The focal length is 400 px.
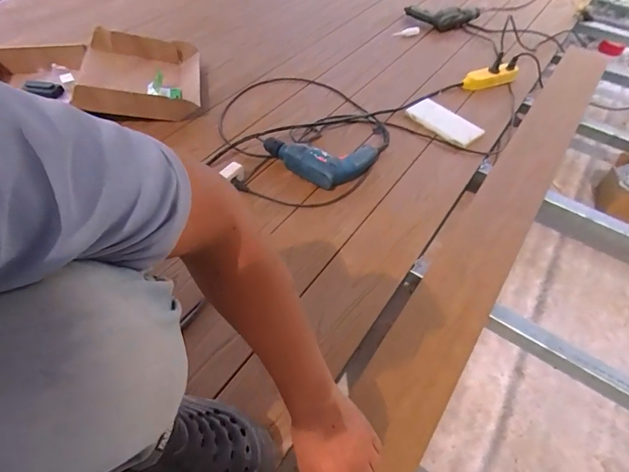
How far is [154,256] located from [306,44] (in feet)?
4.282

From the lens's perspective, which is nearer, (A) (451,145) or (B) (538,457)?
(B) (538,457)

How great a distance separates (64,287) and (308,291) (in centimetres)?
59.7

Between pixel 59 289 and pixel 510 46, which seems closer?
pixel 59 289

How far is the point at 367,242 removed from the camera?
844mm

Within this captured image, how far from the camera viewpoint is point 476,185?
3.241 ft

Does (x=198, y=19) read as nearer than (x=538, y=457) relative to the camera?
No

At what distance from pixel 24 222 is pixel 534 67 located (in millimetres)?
1500

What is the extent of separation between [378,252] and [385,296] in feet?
0.339

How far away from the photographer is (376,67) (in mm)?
1288

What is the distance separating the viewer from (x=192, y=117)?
1.086 m

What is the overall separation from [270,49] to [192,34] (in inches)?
11.52

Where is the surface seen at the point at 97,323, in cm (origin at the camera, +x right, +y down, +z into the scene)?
(-9.6, 3.9, 17.4)

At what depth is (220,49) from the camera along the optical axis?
4.434 ft

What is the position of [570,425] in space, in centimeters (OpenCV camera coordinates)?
(49.0, 36.2, 75.6)

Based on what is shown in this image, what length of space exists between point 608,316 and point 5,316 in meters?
1.110

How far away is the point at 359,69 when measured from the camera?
127.5 cm

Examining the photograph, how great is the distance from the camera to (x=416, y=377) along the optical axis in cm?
65.9

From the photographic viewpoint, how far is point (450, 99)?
3.881ft

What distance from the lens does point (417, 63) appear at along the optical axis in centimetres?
130.4

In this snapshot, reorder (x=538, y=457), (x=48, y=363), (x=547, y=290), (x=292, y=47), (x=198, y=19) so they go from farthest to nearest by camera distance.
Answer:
(x=198, y=19), (x=292, y=47), (x=547, y=290), (x=538, y=457), (x=48, y=363)

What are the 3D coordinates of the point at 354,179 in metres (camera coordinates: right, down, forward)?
(0.097, -0.135, 0.953)

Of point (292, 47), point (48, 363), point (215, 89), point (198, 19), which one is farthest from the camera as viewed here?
point (198, 19)
